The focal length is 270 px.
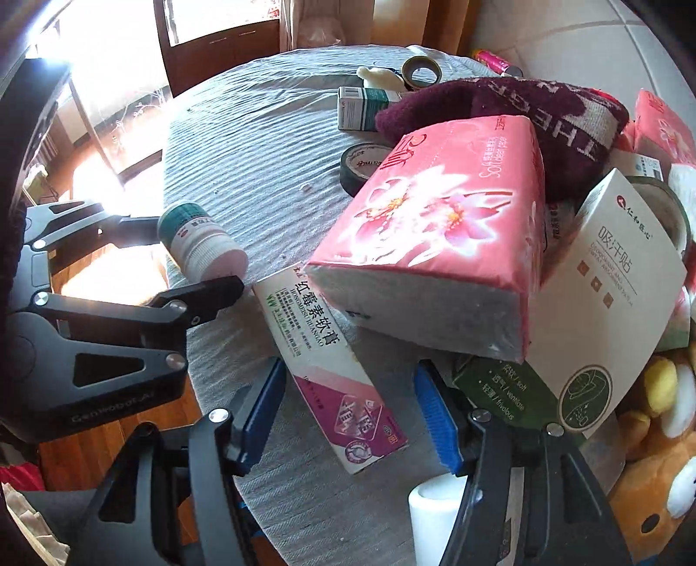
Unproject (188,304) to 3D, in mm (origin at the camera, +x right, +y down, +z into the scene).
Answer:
(-69, 4, 101)

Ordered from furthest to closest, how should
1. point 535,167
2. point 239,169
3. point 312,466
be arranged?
1. point 239,169
2. point 312,466
3. point 535,167

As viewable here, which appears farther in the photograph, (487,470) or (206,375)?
(206,375)

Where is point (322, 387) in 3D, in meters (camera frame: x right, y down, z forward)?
(-0.011, 0.043, 0.119)

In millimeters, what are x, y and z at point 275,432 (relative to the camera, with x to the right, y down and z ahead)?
(-33, 63, 109)

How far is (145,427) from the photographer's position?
62mm

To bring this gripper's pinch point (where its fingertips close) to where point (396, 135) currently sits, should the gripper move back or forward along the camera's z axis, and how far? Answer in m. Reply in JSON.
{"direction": "forward", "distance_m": 0.026}

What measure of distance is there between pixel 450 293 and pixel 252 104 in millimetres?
327

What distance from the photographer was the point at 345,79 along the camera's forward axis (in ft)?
0.888

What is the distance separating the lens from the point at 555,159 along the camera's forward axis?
0.350ft

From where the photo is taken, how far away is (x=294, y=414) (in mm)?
113

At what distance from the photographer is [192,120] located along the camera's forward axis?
239 millimetres

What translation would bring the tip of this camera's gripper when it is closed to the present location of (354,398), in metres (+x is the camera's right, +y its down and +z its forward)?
(0.002, 0.011, -0.012)

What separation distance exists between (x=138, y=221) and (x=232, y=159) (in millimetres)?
112

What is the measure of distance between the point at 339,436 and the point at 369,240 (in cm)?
8.6

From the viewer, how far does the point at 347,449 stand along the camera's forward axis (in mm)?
107

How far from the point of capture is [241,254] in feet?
0.405

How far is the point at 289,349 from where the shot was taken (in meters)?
0.126

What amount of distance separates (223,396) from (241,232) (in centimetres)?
10.0

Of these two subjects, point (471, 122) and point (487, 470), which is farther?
point (471, 122)

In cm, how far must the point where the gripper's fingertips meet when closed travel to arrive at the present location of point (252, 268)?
7.8

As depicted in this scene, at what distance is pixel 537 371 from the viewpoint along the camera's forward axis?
0.081 metres

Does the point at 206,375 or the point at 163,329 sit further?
the point at 206,375

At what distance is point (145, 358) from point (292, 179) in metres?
0.158

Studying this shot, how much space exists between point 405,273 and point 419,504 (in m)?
0.096

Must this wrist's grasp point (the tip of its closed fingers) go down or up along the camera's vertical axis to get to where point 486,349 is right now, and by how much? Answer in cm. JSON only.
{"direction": "up", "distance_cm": 1.8}

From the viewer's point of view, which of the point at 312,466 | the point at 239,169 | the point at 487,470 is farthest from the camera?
the point at 239,169
